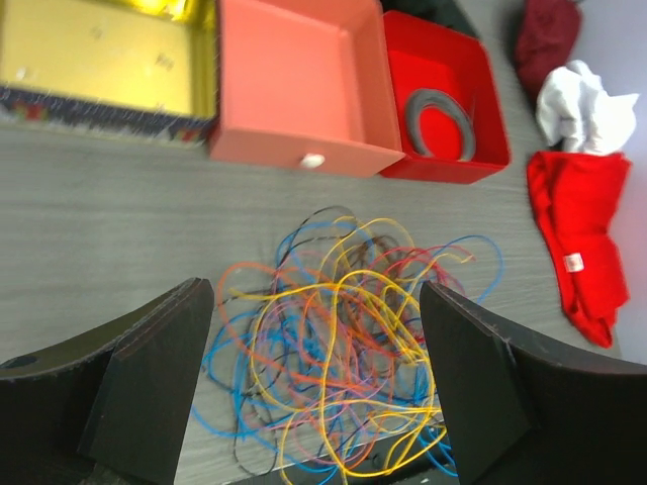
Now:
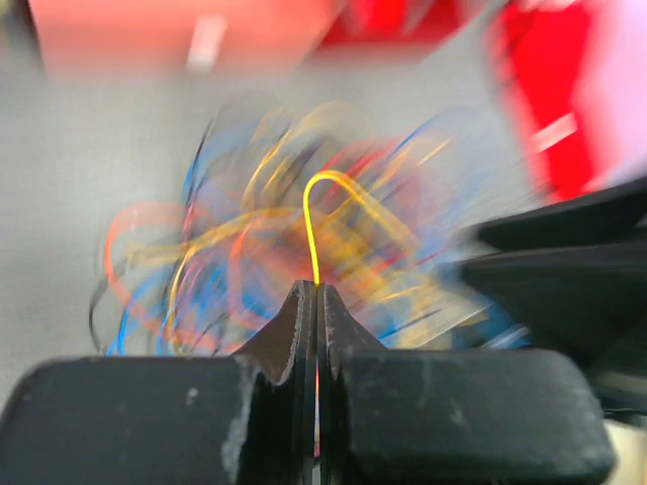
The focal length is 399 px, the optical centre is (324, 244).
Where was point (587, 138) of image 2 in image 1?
[622, 268]
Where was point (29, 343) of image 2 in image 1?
hidden
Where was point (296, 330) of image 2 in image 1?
on the gripper
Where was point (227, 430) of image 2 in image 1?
on the gripper
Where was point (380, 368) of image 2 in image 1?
on the gripper
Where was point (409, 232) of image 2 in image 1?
hidden
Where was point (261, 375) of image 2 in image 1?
on the gripper
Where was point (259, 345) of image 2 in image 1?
on the gripper
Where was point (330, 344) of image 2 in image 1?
on the gripper
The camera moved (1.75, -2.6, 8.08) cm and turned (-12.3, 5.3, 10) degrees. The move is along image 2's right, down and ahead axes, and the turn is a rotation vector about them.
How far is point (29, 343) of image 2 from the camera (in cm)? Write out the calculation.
Match in image 1: hidden, so can't triangulate
Depth by eye ≈ 23.1 cm
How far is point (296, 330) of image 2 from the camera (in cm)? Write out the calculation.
Match in image 1: it moves with the camera, so can't triangulate
Depth by eye ≈ 9.5 cm
